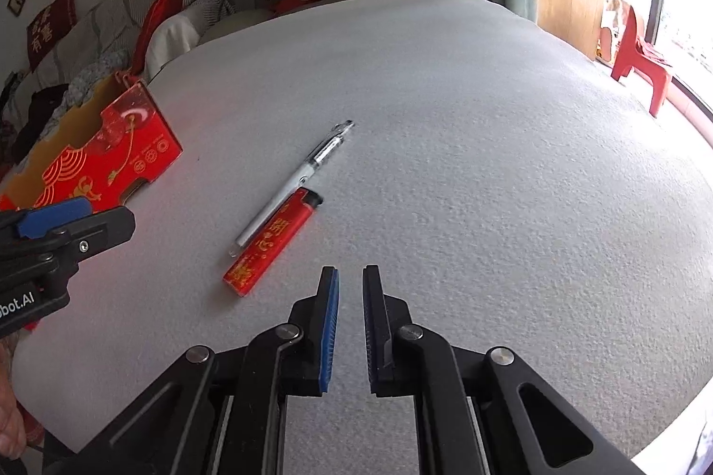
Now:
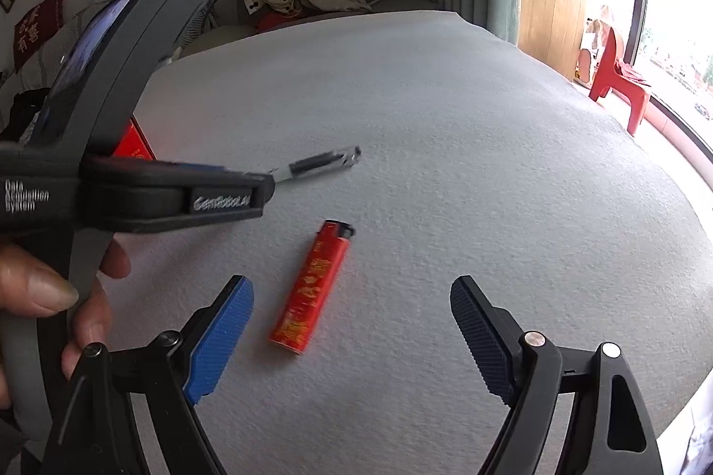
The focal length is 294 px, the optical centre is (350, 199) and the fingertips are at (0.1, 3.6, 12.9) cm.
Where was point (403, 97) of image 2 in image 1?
[420, 75]
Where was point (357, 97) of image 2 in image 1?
[372, 76]
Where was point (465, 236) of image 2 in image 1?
[483, 209]
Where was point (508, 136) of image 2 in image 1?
[528, 112]
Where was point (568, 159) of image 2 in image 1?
[587, 135]
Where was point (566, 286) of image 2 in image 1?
[584, 262]
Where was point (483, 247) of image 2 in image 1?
[502, 221]
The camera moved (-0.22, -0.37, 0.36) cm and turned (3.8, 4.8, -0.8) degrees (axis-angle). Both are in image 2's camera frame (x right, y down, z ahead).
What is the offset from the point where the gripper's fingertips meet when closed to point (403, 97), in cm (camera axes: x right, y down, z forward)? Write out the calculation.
In image 1: (420, 75)
Lens distortion: small
Without the rotation = (420, 75) rotated by (-3.8, -4.8, 0.8) degrees = (395, 100)
Shift in x = 395 − 403 = -8 px, too small to triangulate
Depth ≈ 28.6 cm
Right of the camera ≈ 5.4 cm
Down from the camera ≈ -10.6 cm
From the fingertips = (right, down, depth) − fingertips = (5.4, -10.6, 28.6) − (0.1, 3.6, 12.9) = (5.3, -14.2, 15.7) cm
Between the fingers? no
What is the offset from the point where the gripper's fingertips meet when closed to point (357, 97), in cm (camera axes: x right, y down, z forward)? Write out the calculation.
In image 1: (372, 76)
Lens distortion: small
Without the rotation = (372, 76) rotated by (-3.8, -4.8, 0.8) degrees = (349, 99)
Shift in x = 349 − 357 = -8 px, too small to triangulate
Depth ≈ 29.5 cm
Right of the camera ≈ 0.7 cm
Down from the camera ≈ -10.8 cm
From the fingertips = (right, down, depth) − fingertips = (0.7, -10.8, 29.5) − (0.1, 3.6, 12.9) = (0.6, -14.4, 16.6) cm
Between the fingers? no
